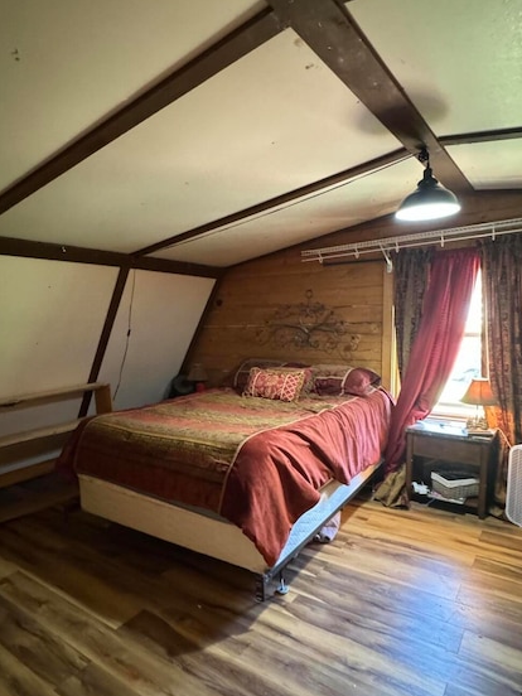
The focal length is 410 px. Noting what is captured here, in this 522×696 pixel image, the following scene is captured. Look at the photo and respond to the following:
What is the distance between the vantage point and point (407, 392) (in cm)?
330

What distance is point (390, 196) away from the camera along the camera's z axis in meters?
3.12

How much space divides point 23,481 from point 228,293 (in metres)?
2.58

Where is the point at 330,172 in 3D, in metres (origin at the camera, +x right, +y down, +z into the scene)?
(0.39, -0.99, 2.51)

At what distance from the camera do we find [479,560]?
2360mm

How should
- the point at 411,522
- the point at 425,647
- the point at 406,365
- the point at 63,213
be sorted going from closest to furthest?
the point at 425,647, the point at 63,213, the point at 411,522, the point at 406,365

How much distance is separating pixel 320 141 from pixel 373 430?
194 centimetres

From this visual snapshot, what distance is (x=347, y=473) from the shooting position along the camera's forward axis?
250 centimetres

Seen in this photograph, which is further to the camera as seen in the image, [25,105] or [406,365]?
[406,365]

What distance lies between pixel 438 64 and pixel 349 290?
7.21 ft

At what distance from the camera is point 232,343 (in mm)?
4336

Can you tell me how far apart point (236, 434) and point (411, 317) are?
73.0 inches

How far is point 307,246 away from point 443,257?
1.19m

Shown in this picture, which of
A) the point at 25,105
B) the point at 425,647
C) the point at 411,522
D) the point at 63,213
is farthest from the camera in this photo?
the point at 411,522

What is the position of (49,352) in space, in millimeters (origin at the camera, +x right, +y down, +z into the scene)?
(-1654, 51, 3147)

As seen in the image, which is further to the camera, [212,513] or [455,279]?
[455,279]

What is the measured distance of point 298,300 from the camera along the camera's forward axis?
13.0 ft

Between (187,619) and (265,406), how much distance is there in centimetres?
152

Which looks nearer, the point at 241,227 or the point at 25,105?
the point at 25,105

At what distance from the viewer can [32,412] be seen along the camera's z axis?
3342mm

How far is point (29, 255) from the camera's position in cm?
255

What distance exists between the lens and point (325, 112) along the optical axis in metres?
1.86

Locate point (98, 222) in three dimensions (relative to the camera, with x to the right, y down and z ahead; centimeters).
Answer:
(-100, -75, 256)
